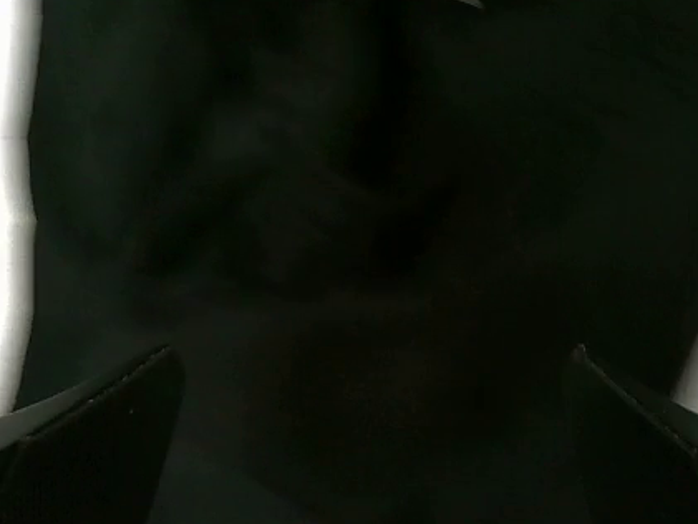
Input: closer one? the point at column 30, row 325 / the point at column 178, row 279
Answer in a sentence.
Output: From the camera's viewpoint, the closer of the point at column 30, row 325 and the point at column 178, row 279 is the point at column 178, row 279.
Input: In this picture, how far from the camera is the blurred black trousers near column 365, row 297? Answer in a sentence.
Output: Along the camera's viewing axis, the blurred black trousers near column 365, row 297 are 21.7 centimetres out.
Input: What's the as-the-crow-flies distance from the blurred black trousers near column 365, row 297 to the point at column 218, row 206? Answer in a sentence.
Output: The 3D distance between the blurred black trousers near column 365, row 297 and the point at column 218, row 206 comes to 5.6 centimetres.
Input: what is distance of the point at column 673, row 325 to the camera
Answer in a sentence.
Output: In this image, the depth of the point at column 673, row 325 is roughly 20.9 centimetres.
Input: 50 centimetres: is the point at column 96, row 168 farther than that from the camera? Return a boolean.
Output: false
Input: Tell me the distance from the camera to the point at column 533, row 141. Answer in a sentence.
Output: Looking through the camera, the point at column 533, row 141 is about 20.5 centimetres away.
Input: Distance of the point at column 479, row 370 from the lens? Answer in a sentence.
Output: The distance between the lens and the point at column 479, row 370 is 21.9 centimetres.
Input: Distance between the point at column 178, row 279 and the point at column 673, row 325 please
Answer in a sentence.
Output: Going straight from the point at column 178, row 279 to the point at column 673, row 325 covers 17.0 centimetres.
